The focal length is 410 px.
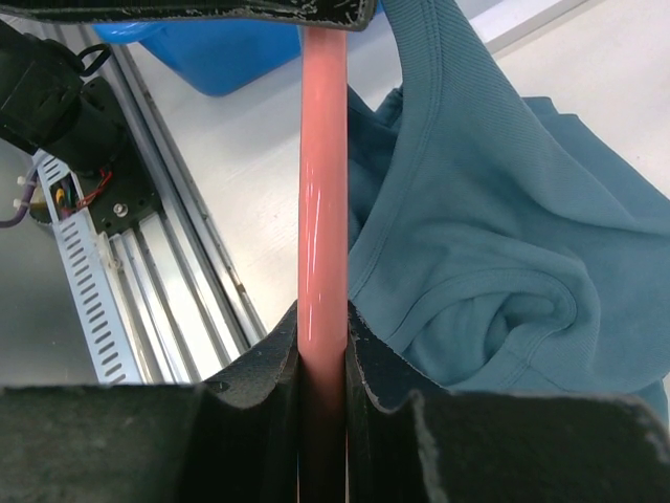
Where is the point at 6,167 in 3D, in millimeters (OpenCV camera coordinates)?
(-382, -102, 472)

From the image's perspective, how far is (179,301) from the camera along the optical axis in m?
0.364

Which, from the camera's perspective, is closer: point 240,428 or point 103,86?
point 240,428

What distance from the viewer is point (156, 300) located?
370mm

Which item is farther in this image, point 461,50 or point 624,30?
point 624,30

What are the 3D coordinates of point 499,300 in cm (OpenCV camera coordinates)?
(11.2, 3.1, 27.9)

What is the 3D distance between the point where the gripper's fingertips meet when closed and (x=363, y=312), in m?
0.122

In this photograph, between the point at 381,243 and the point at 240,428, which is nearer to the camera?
the point at 240,428

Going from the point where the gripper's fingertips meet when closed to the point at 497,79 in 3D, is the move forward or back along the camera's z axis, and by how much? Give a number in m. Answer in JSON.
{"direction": "forward", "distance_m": 0.053}

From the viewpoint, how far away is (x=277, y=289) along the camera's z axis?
34.7 cm

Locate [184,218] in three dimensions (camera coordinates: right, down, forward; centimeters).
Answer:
(-14.4, -3.5, 39.1)

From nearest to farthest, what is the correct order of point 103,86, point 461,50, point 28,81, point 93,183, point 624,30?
point 461,50, point 28,81, point 624,30, point 93,183, point 103,86

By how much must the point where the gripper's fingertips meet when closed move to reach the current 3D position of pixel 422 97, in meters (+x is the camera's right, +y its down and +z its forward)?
(0.049, -0.102, 0.063)

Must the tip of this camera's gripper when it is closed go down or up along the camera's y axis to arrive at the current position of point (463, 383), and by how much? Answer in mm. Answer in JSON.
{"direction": "down", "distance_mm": 64}

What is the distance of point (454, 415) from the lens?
0.033 meters

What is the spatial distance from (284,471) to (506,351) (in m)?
0.231

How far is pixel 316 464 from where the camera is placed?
3.81 inches

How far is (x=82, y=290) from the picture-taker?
0.393 metres

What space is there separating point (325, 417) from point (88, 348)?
0.358 metres

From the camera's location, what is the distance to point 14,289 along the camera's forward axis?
41.7 cm

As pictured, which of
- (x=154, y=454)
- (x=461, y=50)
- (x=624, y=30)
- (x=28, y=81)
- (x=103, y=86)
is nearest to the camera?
(x=154, y=454)

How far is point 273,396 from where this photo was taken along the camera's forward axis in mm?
69

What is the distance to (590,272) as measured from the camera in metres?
0.273

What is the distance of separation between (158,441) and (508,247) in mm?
275

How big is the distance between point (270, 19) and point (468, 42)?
5.39 inches

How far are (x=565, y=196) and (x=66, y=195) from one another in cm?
46.7

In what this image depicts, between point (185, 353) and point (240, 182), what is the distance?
162mm
